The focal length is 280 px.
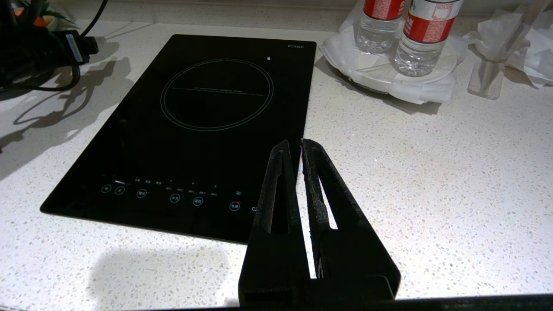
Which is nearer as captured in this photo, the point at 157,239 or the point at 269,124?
the point at 157,239

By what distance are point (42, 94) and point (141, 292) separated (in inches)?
16.69

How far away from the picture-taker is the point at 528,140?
15.30 inches

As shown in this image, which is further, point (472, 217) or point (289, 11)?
point (289, 11)

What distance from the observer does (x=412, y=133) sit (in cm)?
40.2

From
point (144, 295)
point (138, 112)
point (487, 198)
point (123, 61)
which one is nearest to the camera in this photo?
point (144, 295)

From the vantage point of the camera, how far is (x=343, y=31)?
508mm

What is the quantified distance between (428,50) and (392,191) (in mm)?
219

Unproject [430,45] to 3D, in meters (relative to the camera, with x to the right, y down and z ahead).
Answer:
(0.219, -0.161, 0.392)

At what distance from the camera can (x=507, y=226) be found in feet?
1.025

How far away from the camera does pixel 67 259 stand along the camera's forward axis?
30.4 cm

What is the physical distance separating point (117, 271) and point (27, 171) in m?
0.222

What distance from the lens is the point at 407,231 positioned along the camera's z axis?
31.2cm

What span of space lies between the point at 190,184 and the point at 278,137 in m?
0.135

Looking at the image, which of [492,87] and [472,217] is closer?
[472,217]

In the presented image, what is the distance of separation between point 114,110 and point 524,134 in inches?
24.73

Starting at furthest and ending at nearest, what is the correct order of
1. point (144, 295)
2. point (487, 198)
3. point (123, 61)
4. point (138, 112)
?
point (123, 61), point (138, 112), point (487, 198), point (144, 295)

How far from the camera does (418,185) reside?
349mm

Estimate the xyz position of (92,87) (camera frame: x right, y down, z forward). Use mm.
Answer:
(-332, -128, 497)

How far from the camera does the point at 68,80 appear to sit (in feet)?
1.654

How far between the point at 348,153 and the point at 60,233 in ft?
1.212

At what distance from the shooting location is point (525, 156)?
372 millimetres

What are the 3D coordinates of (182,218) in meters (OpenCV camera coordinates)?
(-0.111, 0.071, 0.325)
